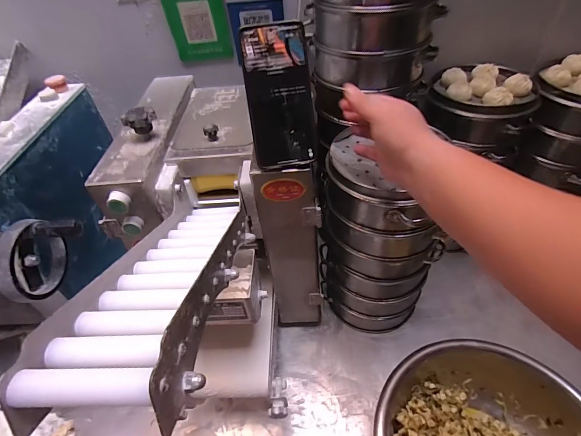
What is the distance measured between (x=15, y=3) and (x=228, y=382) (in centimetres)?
81.4

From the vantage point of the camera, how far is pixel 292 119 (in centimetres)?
42.1

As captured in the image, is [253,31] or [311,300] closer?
[253,31]

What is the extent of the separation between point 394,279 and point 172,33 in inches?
24.88

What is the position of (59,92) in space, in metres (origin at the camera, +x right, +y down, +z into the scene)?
(-0.456, -0.247, 0.680)

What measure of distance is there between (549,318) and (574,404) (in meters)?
0.371

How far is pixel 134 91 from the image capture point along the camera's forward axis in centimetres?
78.1

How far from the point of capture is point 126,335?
0.310 metres

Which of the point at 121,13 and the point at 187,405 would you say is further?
the point at 121,13

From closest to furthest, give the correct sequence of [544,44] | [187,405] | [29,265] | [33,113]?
[29,265], [187,405], [33,113], [544,44]

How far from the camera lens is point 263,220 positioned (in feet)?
1.662

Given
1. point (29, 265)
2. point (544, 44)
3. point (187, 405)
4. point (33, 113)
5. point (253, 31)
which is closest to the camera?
point (253, 31)

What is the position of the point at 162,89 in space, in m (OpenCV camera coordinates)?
(-0.240, -0.242, 0.645)

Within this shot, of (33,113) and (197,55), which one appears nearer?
(33,113)

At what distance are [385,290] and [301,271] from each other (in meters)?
0.165

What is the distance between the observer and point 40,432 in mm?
621

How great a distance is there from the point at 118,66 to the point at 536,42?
88.0cm

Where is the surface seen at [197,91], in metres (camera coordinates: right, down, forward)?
(-0.182, -0.247, 0.674)

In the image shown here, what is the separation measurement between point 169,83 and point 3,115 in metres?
0.300

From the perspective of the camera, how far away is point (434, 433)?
0.534m

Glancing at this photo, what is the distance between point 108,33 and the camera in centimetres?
69.5

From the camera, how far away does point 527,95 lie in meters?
0.619

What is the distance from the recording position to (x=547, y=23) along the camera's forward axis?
687 mm
